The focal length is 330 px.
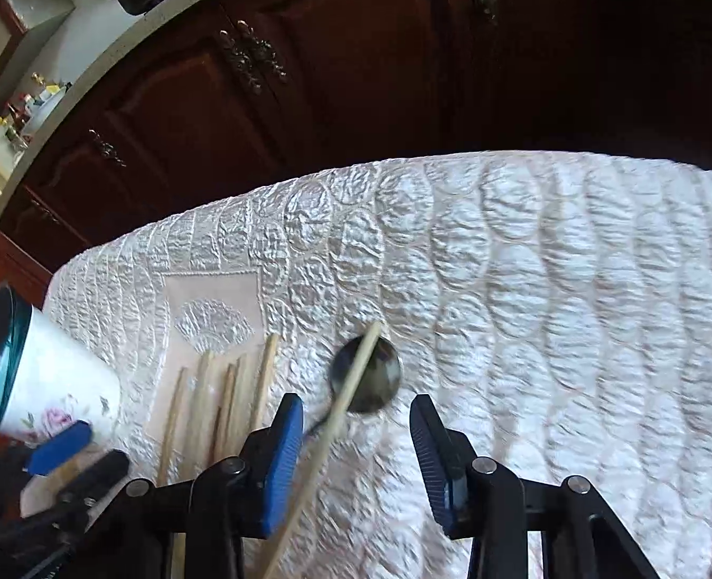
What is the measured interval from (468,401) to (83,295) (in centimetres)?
39.5

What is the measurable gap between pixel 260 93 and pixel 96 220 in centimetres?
65.1

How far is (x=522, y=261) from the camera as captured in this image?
14.5 centimetres

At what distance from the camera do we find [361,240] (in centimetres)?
17.4

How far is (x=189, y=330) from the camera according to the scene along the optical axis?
221 mm

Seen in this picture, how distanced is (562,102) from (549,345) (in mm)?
641

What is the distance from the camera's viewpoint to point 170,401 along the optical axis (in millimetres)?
201

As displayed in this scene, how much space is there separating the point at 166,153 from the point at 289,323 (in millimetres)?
665

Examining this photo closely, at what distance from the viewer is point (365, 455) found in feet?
0.483

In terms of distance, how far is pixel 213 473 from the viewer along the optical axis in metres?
0.068

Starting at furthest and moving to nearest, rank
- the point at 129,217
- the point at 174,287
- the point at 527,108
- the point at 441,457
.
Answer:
the point at 129,217 → the point at 527,108 → the point at 174,287 → the point at 441,457

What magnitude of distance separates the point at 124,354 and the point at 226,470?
0.835 feet

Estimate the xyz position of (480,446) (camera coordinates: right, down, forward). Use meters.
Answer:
(0.059, 0.072, 0.132)

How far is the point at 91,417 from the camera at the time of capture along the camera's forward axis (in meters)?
0.191

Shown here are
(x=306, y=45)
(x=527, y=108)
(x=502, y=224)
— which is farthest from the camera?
(x=527, y=108)

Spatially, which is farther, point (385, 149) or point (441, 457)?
point (385, 149)

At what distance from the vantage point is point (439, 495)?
0.072 metres

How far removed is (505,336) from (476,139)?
0.601 m

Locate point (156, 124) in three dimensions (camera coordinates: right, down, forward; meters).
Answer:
(-0.422, -0.370, 0.542)

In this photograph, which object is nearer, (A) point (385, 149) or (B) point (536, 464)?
(B) point (536, 464)

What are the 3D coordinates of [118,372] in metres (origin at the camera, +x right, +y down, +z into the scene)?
(-0.226, 0.073, 0.242)

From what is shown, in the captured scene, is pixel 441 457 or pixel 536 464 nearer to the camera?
pixel 441 457

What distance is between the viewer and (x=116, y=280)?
10.02 inches
